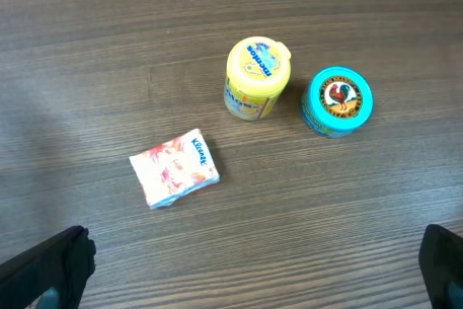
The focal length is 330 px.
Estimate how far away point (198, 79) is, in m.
0.37
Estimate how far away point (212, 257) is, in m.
0.32
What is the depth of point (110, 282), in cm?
30.3
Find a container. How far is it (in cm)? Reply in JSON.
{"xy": [257, 79], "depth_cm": 28.1}
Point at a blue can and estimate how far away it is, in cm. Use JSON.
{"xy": [338, 95], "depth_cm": 35.4}
